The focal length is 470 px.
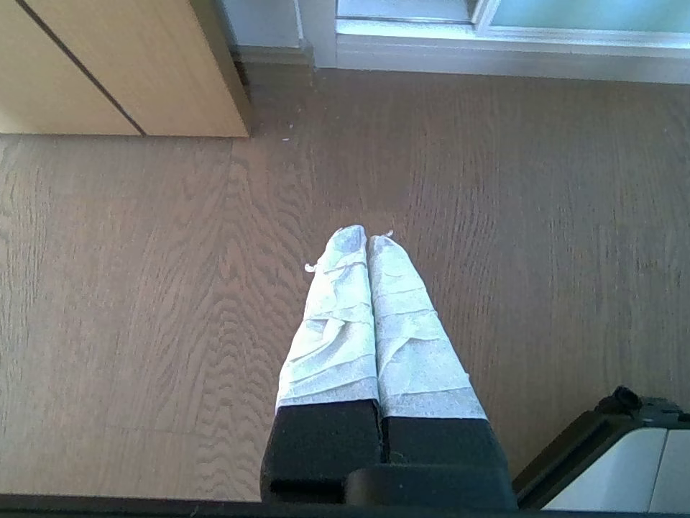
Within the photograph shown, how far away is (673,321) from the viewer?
64.8cm

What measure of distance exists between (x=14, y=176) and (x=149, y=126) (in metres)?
0.231

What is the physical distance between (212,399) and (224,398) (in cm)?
1.7

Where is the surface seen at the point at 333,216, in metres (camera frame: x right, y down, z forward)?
(-0.017, -0.061, 0.668)

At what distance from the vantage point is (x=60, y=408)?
0.602m

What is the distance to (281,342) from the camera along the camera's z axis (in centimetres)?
62.8

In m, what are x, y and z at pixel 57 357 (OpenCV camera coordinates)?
(-0.397, 0.136, 0.615)

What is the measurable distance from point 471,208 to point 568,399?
284 millimetres

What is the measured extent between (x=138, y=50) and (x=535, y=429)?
653 millimetres

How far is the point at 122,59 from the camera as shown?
48.8cm

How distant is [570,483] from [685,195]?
1.660 ft

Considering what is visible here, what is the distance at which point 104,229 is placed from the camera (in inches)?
25.76

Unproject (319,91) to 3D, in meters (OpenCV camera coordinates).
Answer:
(-0.040, -0.252, 0.707)

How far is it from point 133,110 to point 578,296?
2.116 feet

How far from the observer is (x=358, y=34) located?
654mm

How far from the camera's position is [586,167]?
0.690 m

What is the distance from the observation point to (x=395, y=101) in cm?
70.6

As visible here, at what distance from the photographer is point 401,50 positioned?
676 millimetres
